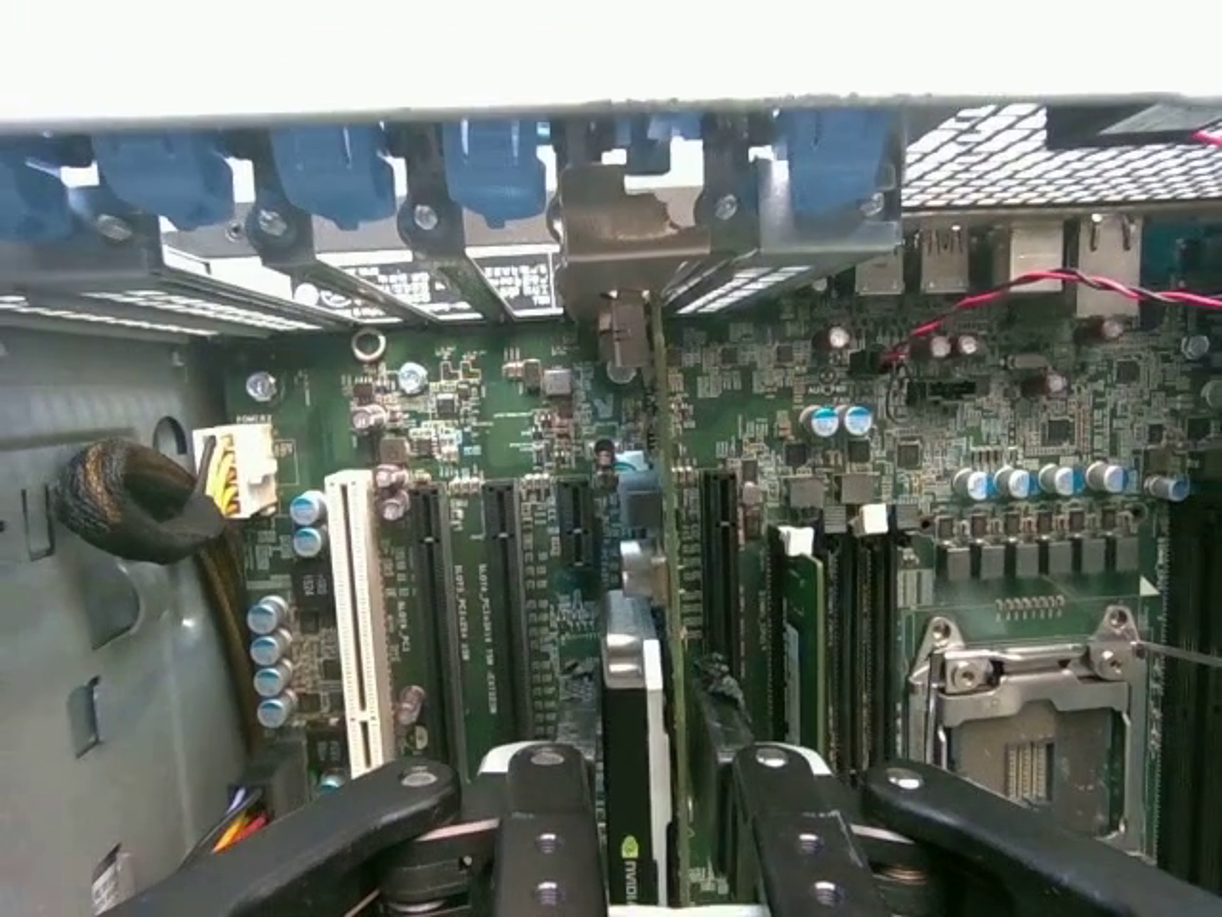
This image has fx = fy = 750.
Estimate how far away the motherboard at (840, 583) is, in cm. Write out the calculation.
Physical span ≈ 27.1 cm
Endpoints: (253, 641), (1165, 551)
Span in the image = sqrt((1165 - 253)^2 + (641 - 551)^2) = 916 px
Distance = focal length * physical span / span in the image = 750 * 27.1 / 916 = 22.2 cm
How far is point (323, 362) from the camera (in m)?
0.209
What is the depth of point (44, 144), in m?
0.091
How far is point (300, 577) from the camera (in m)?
0.213
